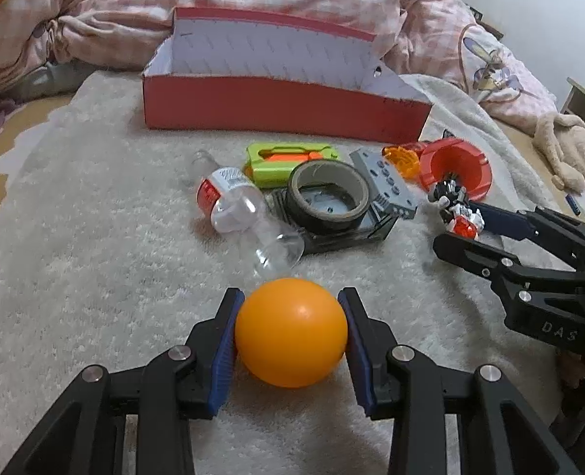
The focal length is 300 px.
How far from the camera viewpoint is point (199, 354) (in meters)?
0.078

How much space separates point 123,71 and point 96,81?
0.050 metres

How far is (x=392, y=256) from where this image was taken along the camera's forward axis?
0.174m

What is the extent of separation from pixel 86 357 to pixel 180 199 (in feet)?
0.361

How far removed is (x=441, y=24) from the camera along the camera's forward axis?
17.52 inches

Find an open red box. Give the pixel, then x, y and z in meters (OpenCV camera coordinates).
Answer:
(283,104), at (-0.007, -0.111, 0.237)

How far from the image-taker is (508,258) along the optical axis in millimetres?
134

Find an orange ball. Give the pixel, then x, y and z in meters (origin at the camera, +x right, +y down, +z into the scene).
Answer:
(291, 330), at (0.000, 0.028, 0.086)

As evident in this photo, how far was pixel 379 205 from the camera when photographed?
0.633 feet

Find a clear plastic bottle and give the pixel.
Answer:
(244, 217)

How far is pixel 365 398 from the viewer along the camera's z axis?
7.0 centimetres

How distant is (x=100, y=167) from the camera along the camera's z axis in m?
0.182

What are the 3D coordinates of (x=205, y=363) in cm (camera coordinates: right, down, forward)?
(-2.3, 3.5, 7.5)

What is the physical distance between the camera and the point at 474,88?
0.495m

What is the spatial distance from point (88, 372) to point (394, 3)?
58.4 cm

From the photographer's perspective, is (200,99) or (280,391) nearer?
(280,391)

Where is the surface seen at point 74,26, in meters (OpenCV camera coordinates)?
(-0.277, -0.260, 0.234)

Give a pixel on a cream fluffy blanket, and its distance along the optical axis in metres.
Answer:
[87, 232], 0.143 metres

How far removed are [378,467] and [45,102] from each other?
0.480m

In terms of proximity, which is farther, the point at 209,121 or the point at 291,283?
the point at 209,121

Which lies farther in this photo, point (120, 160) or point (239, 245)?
point (120, 160)
